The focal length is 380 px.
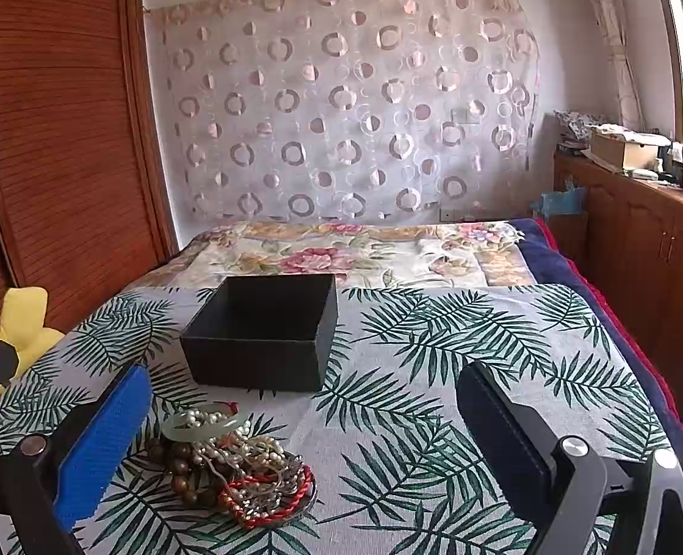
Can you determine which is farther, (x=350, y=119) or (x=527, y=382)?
(x=350, y=119)

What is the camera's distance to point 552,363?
0.320m

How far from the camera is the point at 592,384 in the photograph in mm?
284

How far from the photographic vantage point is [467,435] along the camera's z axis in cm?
26.4

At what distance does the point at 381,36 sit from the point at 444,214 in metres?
1.122

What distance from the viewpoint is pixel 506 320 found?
39.4 cm

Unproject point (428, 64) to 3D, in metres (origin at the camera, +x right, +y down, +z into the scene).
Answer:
(0.521, -1.188, 1.842)

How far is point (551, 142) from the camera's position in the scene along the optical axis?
1.932 meters

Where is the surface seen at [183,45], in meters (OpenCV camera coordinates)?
(-0.967, -1.468, 1.891)

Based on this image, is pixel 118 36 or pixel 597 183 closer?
pixel 118 36

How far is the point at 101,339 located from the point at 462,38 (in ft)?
7.223

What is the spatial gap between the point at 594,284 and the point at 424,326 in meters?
1.688

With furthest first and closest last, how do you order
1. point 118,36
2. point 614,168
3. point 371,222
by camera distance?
point 371,222
point 614,168
point 118,36

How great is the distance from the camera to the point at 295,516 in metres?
0.206

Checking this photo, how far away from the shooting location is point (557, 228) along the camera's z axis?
65.80 inches

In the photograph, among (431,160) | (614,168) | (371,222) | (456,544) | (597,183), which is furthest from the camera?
(371,222)

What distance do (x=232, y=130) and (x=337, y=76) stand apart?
0.721m

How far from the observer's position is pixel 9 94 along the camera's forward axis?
61.3 centimetres

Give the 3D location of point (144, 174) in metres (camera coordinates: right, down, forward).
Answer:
(-0.781, -0.411, 1.313)

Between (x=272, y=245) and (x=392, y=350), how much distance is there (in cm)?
116.8

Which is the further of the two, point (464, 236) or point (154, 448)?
point (464, 236)

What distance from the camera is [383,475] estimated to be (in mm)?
240

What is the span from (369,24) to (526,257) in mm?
1543
